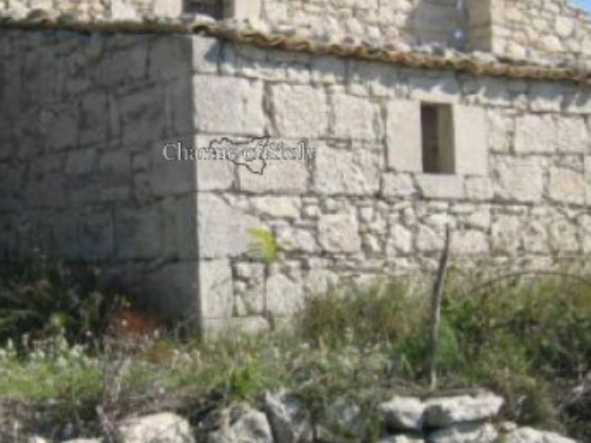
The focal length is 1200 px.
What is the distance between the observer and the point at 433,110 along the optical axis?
909 cm

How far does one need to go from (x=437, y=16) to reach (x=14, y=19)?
5926 mm

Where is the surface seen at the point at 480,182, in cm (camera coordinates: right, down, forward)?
(137, -29, 903)

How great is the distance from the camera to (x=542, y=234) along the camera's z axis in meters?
9.39

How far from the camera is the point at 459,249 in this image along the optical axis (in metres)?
8.87

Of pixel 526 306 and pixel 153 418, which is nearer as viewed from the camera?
pixel 153 418

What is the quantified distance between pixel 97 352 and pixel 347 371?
69.9 inches

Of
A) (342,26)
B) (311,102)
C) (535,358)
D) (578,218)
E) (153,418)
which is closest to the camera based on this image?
(153,418)

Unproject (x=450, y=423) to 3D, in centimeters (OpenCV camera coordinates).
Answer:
(75, 97, 593)

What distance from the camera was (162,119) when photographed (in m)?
7.80

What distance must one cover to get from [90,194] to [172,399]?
9.59 feet

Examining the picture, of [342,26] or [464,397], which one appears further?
[342,26]

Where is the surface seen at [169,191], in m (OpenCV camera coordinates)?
(-0.82, -0.20, 7.76)

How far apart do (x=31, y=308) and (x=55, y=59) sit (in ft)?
7.00

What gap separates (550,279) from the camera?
8.63 meters

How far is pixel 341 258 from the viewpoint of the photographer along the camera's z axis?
8198mm

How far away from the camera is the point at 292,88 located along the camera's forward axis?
26.5 ft

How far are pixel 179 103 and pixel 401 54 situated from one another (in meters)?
1.77

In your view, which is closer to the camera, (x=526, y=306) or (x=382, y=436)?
(x=382, y=436)

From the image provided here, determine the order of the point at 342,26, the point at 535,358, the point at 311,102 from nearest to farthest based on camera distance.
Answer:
the point at 535,358 → the point at 311,102 → the point at 342,26

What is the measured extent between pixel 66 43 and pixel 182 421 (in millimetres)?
3895

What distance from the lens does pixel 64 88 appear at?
343 inches

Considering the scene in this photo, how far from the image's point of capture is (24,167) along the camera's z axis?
9101 mm
